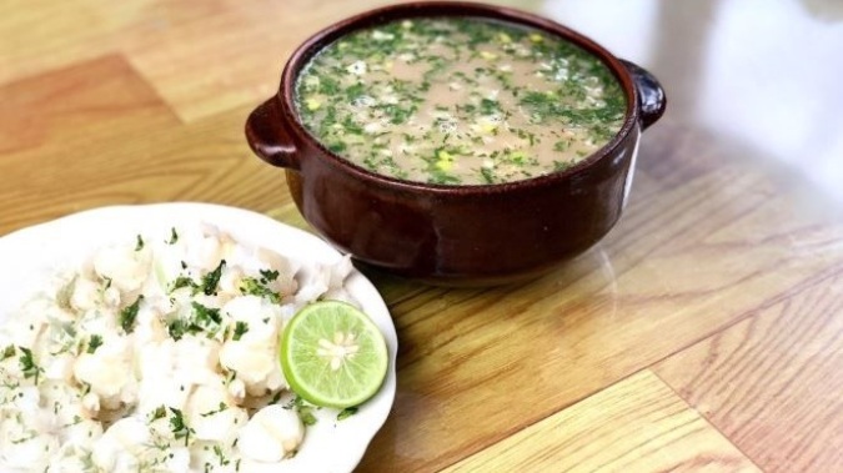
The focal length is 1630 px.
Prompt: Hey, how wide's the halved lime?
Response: 4.5 centimetres

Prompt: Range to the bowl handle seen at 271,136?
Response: 70.6 centimetres

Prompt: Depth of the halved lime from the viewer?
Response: 65.0 centimetres

